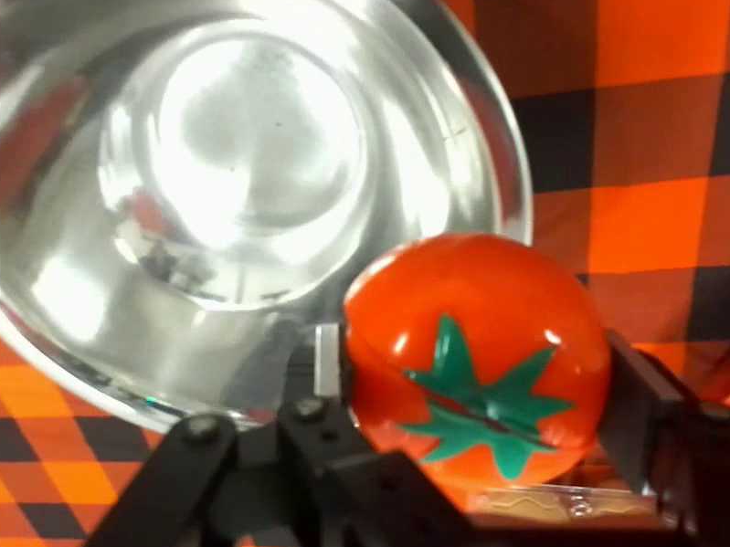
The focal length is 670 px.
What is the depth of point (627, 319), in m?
0.295
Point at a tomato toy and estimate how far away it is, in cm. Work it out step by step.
Location: (474, 281)
Edges: (439, 236), (512, 483)
Size in the image = √((512 - 439)² + (483 - 236)²) = 258 px
Actual size ≈ 5.6 cm
Distance from the camera = focal length × actual size / size in the image = 670 × 5.6 / 258 = 14.5 cm
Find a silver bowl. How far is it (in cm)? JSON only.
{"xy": [45, 191], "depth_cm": 23.3}
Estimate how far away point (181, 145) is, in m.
0.262
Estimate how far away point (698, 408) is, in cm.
12.7
